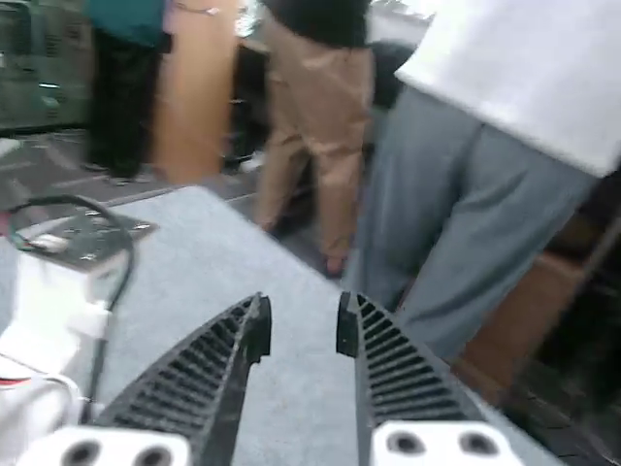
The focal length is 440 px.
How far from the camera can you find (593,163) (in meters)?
0.57

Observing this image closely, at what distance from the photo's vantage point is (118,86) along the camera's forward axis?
5.158 feet

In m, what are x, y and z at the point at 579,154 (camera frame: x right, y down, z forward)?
(0.357, -0.095, 0.576)

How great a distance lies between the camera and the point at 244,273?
0.59 m

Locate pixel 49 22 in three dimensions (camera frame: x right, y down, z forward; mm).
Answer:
(-1088, -873, 1878)

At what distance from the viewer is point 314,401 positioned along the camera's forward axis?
1.499 ft

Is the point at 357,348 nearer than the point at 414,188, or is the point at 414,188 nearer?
the point at 357,348

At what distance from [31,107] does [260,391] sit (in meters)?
2.08

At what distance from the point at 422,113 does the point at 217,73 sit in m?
1.20

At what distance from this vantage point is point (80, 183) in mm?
1692

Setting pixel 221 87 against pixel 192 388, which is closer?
pixel 192 388

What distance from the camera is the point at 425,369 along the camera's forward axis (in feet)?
0.31

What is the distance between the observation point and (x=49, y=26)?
1.89 m

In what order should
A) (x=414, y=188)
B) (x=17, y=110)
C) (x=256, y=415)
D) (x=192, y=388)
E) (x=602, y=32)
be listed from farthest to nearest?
(x=17, y=110)
(x=414, y=188)
(x=602, y=32)
(x=256, y=415)
(x=192, y=388)

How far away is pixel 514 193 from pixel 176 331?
48.7 cm

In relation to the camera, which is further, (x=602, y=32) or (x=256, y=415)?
(x=602, y=32)

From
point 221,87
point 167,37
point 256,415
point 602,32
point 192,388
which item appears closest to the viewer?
point 192,388

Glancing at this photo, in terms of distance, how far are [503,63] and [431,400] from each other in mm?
622

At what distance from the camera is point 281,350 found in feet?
1.64

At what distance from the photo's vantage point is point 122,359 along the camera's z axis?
456 millimetres

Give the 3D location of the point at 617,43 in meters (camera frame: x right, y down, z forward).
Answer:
(0.369, -0.218, 0.517)

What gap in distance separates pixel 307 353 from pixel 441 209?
0.36 meters

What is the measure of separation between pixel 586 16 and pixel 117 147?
1.59 meters
